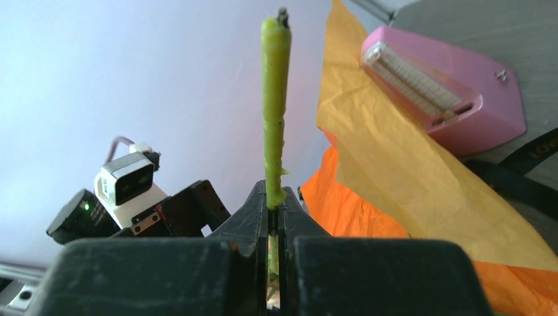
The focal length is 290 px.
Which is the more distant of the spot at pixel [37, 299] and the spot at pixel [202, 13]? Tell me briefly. That's the spot at pixel [202, 13].
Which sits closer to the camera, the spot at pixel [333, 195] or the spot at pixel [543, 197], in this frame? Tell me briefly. Should be the spot at pixel [543, 197].
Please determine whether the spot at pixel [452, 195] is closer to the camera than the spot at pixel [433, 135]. yes
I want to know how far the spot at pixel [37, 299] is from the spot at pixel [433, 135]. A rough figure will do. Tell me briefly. Estimated: 0.41 m.
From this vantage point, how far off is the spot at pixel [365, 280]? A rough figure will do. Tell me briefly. The depth is 0.03 m.
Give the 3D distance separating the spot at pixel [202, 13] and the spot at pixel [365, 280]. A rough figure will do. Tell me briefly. About 0.77 m.
